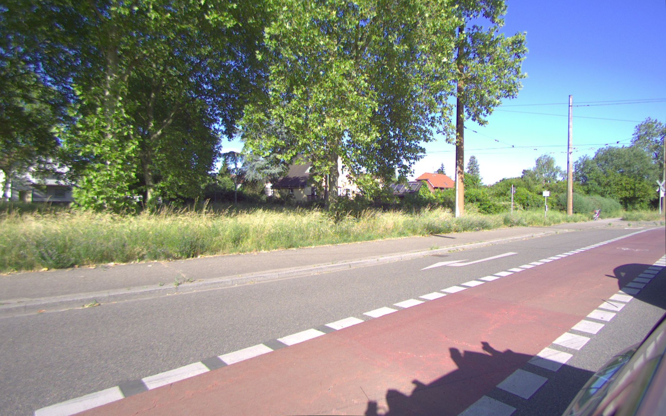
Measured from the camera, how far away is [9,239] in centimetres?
696

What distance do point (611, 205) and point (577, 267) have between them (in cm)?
3925

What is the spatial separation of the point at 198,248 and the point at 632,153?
65421mm

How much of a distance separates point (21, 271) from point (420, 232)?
40.5ft

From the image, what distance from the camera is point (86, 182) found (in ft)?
38.4

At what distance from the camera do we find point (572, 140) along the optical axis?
29.4m

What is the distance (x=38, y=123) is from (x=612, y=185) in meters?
64.4

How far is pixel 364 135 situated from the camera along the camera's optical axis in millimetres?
11950

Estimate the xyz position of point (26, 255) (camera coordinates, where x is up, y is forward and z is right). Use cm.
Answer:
(-100, 697, -611)

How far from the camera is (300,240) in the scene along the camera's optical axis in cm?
1035

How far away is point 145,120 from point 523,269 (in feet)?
71.2

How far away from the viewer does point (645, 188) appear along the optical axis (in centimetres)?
4861

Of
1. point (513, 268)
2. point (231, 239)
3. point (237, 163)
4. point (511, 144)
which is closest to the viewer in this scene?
point (513, 268)

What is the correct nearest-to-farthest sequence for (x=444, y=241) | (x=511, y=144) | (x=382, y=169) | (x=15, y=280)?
1. (x=15, y=280)
2. (x=444, y=241)
3. (x=382, y=169)
4. (x=511, y=144)

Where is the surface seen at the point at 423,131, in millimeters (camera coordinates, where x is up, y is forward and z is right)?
(3470, 17185, 4712)

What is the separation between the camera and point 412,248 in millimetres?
10717

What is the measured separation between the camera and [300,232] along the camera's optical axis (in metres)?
10.7

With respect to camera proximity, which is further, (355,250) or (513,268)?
(355,250)

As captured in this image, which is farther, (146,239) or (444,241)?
(444,241)

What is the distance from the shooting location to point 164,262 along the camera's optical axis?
7751 millimetres

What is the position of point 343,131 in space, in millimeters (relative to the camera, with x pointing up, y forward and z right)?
(3049, 15125, 644)

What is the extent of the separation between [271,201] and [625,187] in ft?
166
